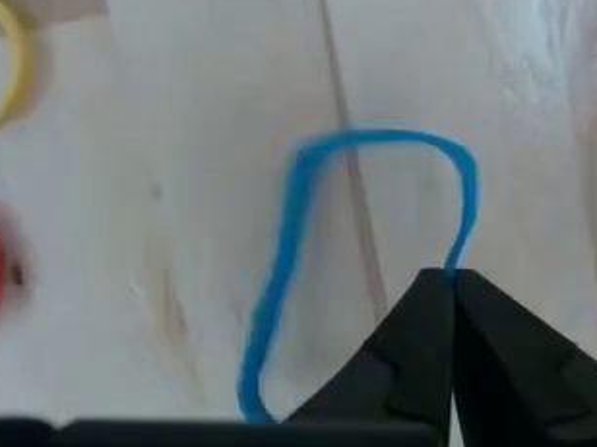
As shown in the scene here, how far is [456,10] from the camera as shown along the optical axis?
0.117 metres

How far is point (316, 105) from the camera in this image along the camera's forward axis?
126 millimetres

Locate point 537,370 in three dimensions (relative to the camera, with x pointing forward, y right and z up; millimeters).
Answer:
(66, 26, -16)

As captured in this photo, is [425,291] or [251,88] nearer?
[425,291]

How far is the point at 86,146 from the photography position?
136 mm

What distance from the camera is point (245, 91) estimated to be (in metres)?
0.128

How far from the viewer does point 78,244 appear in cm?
14.1

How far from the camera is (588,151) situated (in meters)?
0.118

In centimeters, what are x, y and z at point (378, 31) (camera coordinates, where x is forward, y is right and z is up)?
(12.0, 1.6, 3.7)

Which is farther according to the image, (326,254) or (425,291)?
(326,254)

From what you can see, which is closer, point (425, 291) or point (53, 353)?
point (425, 291)

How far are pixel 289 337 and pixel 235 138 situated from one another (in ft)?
0.143

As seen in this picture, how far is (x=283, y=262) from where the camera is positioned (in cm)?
13.4

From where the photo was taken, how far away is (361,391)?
6.4 cm

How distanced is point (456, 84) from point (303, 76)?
0.030m

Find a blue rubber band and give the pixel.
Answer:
[349,254]

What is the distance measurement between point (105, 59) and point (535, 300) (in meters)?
0.101

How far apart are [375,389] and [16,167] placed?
10.4 centimetres
